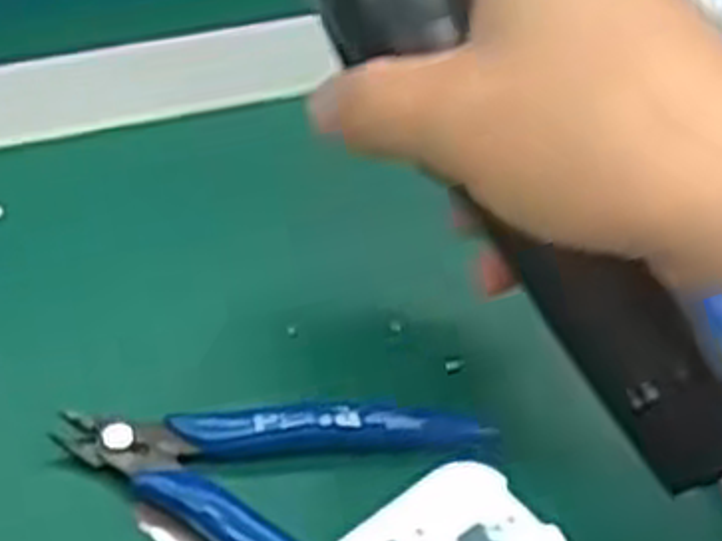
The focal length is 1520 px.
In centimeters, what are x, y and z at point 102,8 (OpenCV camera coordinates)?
(-10.1, -10.2, 59.9)

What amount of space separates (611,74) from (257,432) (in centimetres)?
14.6

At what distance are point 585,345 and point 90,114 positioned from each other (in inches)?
7.94

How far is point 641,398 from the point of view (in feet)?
1.23

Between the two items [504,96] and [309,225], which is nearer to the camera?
[504,96]

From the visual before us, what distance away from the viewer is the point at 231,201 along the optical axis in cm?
49.3

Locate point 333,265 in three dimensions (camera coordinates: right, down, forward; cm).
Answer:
(-0.9, -0.2, 48.4)

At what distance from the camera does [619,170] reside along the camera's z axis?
1.085 feet

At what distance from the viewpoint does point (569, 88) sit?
339 mm

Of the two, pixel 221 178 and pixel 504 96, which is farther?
pixel 221 178

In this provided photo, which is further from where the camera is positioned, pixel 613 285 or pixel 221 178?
pixel 221 178

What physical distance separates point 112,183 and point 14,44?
4.92 inches

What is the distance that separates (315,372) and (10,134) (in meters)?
0.13

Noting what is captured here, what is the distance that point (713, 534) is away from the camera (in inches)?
16.01

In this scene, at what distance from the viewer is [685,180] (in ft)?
1.06

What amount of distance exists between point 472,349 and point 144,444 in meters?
0.11

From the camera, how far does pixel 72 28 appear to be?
0.60m

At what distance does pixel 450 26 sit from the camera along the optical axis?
396 millimetres

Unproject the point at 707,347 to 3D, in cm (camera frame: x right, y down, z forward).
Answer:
(8.8, 1.9, 38.2)

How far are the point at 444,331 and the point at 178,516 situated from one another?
0.11 meters

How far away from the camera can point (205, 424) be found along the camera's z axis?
41.9 cm
